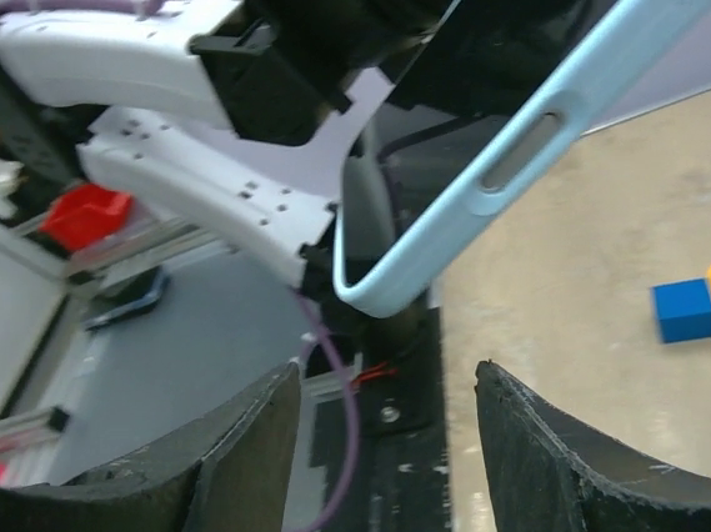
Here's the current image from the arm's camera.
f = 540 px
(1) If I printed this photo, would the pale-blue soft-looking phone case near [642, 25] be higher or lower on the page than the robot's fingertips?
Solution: higher
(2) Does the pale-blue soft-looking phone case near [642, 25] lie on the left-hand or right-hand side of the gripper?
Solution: right
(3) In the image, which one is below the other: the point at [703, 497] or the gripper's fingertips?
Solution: the point at [703, 497]
